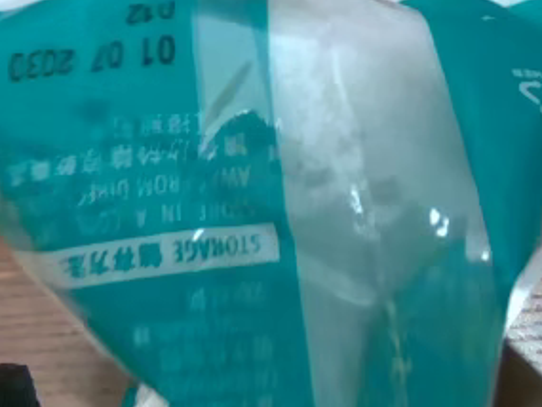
In camera coordinates, the point at (474, 200) has a depth of 7 centimeters.
The estimated distance from the point at (99, 200) to the point at (364, 305) is 3 centimeters.
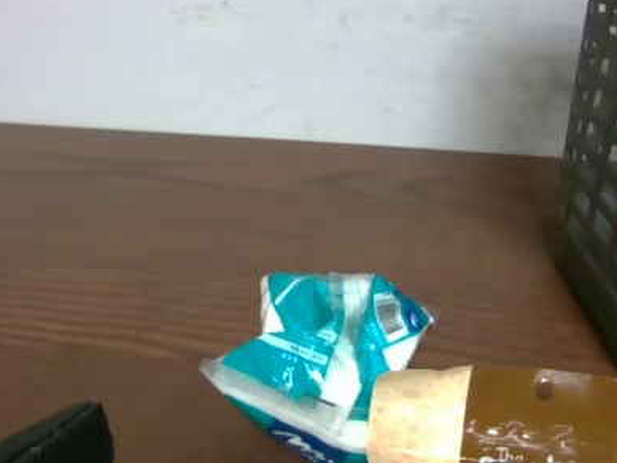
In camera coordinates, the point at (161, 85) has a depth of 61 centimeters.
The estimated distance from the point at (194, 15) to the point at (244, 250) is 29 centimeters.
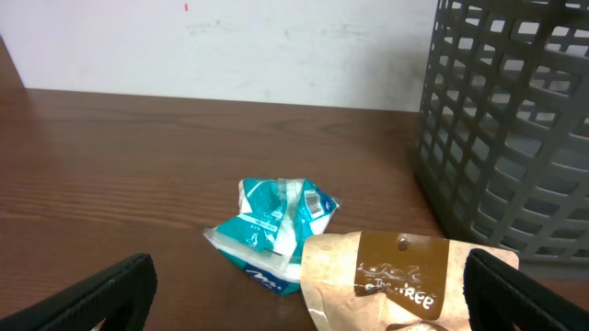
In camera coordinates, the point at (162, 36) has a depth of 55 centimeters.
The estimated distance from the point at (162, 36) to the point at (0, 250) is 42 centimeters.
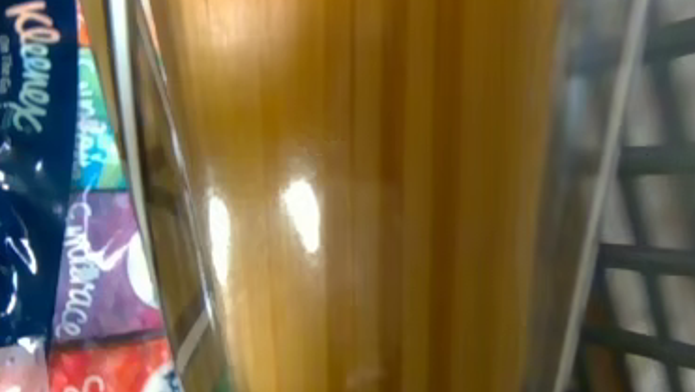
In camera coordinates, the point at (87, 126) has a depth of 21 centimeters.
The estimated distance from the point at (72, 383) to the point at (12, 257) is 5 centimeters.
